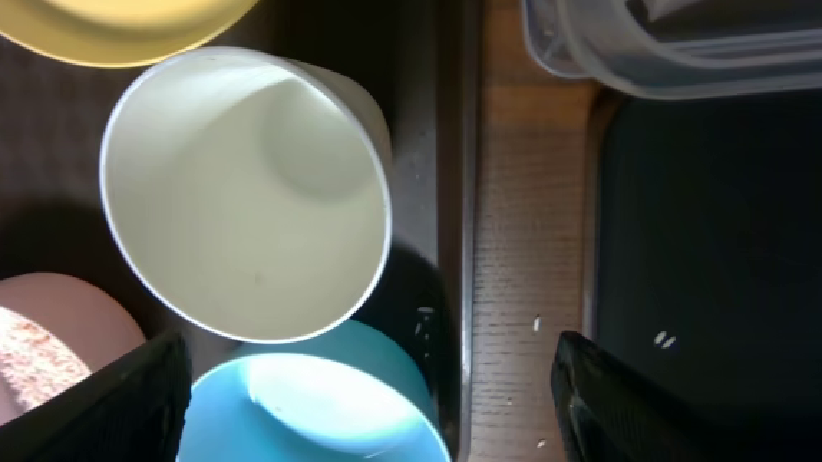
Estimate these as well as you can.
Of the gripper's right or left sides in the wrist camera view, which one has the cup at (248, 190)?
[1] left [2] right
[1] left
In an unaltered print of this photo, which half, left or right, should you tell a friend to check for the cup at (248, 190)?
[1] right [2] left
[2] left
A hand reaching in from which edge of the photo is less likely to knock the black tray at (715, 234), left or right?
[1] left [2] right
[1] left
